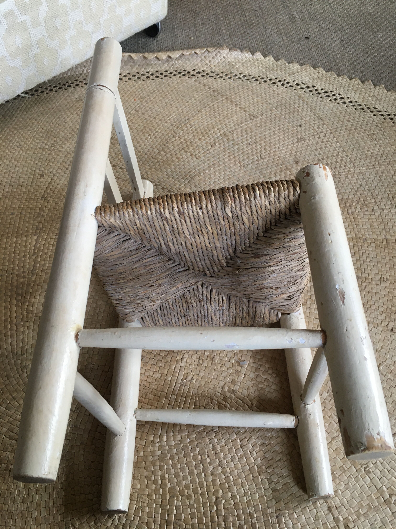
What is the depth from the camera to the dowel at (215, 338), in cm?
38.9
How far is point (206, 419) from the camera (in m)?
0.594
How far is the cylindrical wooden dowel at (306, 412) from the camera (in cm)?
62.3
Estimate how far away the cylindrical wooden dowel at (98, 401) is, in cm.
49.8
